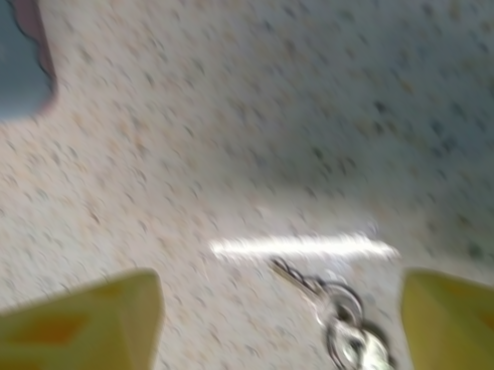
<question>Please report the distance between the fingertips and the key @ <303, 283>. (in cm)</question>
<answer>2.9 centimetres.</answer>
